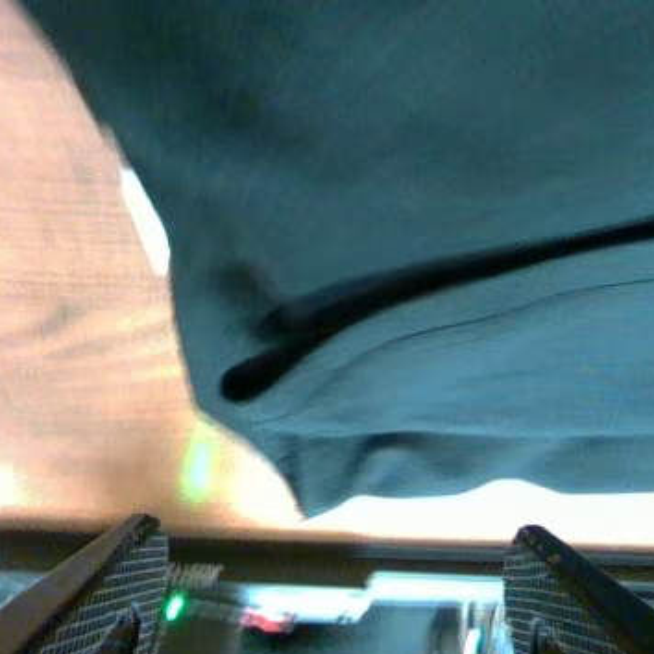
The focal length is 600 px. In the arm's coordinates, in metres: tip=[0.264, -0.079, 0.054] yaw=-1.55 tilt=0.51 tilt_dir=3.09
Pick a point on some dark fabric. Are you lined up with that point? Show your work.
Dark fabric: at (377, 145)
Spot straight below the gripper: (350, 246)
Gap right in the picture ≈ 0.005 m
Gap up in the picture ≈ 0.028 m
Picture right, in the arm's axes = (cos(yaw), sin(yaw)) = (cos(-1.55), sin(-1.55)) = (0.021, -1.000)
Picture up, in the arm's axes = (-sin(yaw), cos(yaw)) = (1.000, 0.021)
Move = gap right × picture right + gap up × picture up = 0.005 × (0.021, -1.000) + 0.028 × (1.000, 0.021) = (0.028, -0.004) m
Goal = tip + move = (0.264, -0.079) + (0.028, -0.004) = (0.292, -0.083) m
Distance to move = √(0.028² + (-0.004)²) = 0.028 m
Lined up (within 0.02 m)? 0.028 ≥ 0.02, so no
